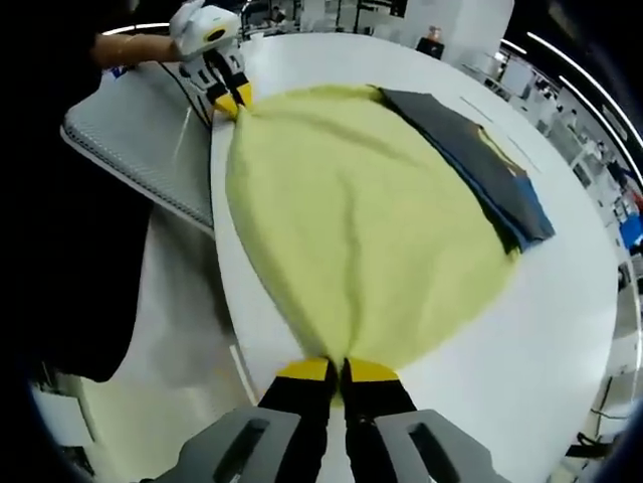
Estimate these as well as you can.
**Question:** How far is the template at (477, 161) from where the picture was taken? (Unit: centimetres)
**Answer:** 20.9 cm

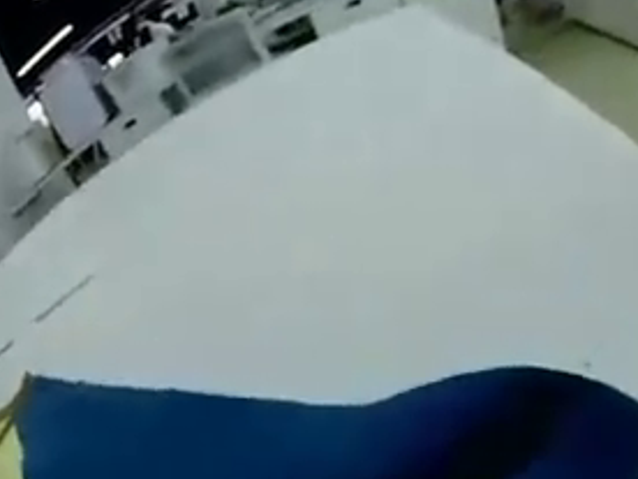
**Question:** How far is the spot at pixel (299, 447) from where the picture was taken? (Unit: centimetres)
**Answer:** 17.0 cm

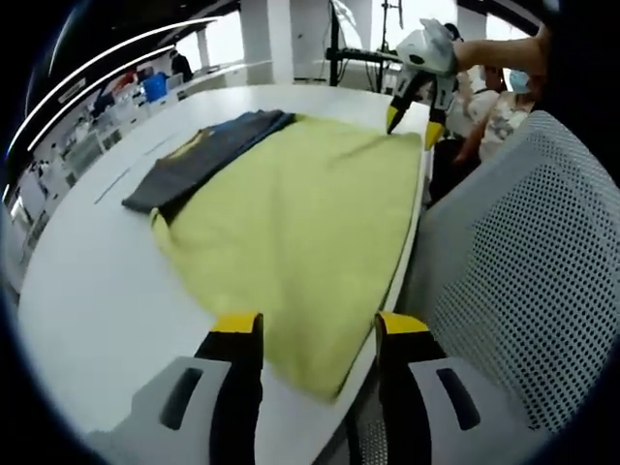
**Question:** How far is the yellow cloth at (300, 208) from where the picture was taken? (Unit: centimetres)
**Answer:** 20.0 cm

